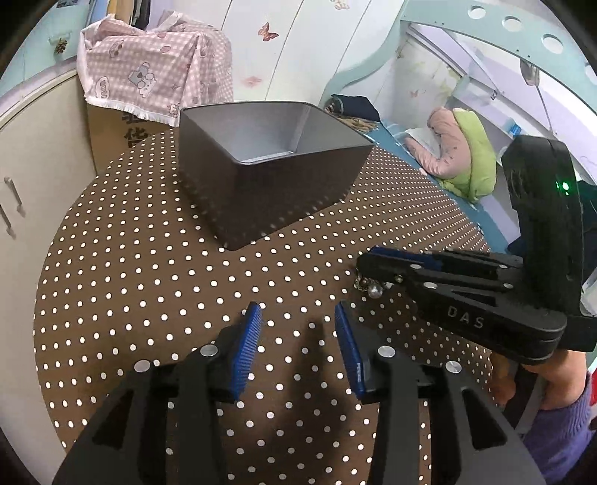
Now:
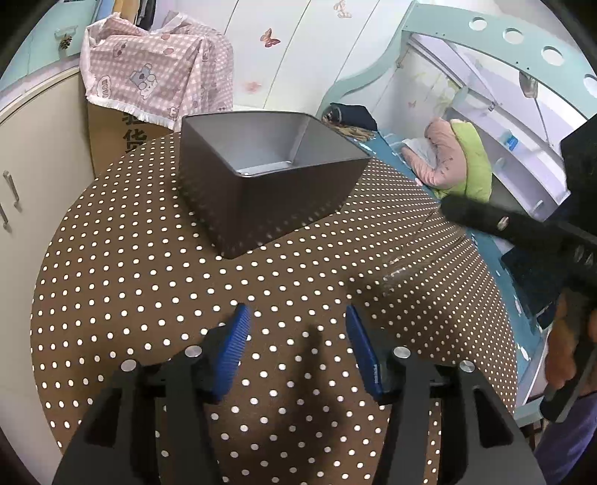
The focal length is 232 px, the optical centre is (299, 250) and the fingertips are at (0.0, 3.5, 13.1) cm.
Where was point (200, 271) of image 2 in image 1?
[202, 263]
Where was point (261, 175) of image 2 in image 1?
[262, 162]
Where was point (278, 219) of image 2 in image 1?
[282, 208]
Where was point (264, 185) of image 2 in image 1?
[266, 172]
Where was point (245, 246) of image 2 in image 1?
[248, 237]
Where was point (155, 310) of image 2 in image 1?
[157, 305]
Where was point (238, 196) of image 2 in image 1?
[240, 184]
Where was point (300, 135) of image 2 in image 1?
[301, 124]
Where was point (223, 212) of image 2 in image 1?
[225, 202]
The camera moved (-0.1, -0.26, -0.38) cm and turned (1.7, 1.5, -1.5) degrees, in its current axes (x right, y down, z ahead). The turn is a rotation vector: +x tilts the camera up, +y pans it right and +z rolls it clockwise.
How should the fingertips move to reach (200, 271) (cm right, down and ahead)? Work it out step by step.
Same point in image 1: (202, 263)
Lens distortion: small
Corrected for the turn = (202, 263) rotated by (-1.7, -1.5, 1.5) degrees = (194, 267)
Parallax in x = 194 − 200 = -6 px, too small to triangulate
Depth ≈ 14.2 cm
Right of the camera ≈ -6.5 cm
Down from the camera ≈ 1.3 cm
Offset = (right, down, depth) − fingertips = (-6.5, 1.3, 14.2) − (0.0, 3.5, 13.1) = (-6.5, -2.2, 1.1) cm
Between the fingers? no
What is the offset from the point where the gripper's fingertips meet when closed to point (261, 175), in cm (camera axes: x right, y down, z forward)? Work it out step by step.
Same point in image 1: (262, 162)
Lens distortion: small
Corrected for the turn = (262, 162) rotated by (-1.7, -1.5, 1.5) degrees = (258, 168)
Parallax in y = 168 − 175 = -7 px, too small to triangulate
Depth ≈ 11.5 cm
Right of the camera ≈ -2.0 cm
Down from the camera ≈ -3.9 cm
Offset = (right, down, depth) − fingertips = (-2.0, -3.9, 11.5) − (0.0, 3.5, 13.1) = (-2.0, -7.4, -1.6) cm
Between the fingers? no
